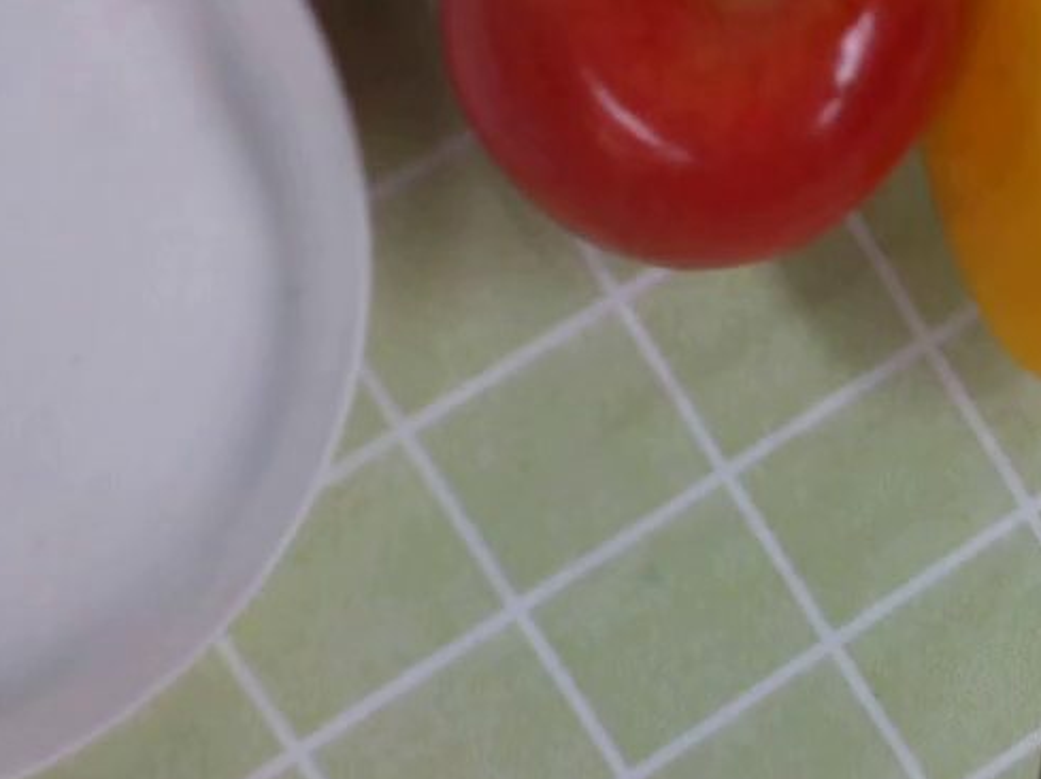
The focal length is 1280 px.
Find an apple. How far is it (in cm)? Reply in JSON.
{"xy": [690, 113], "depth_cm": 18.9}
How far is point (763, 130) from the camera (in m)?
0.190
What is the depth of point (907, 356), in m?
0.249
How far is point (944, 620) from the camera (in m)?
0.250
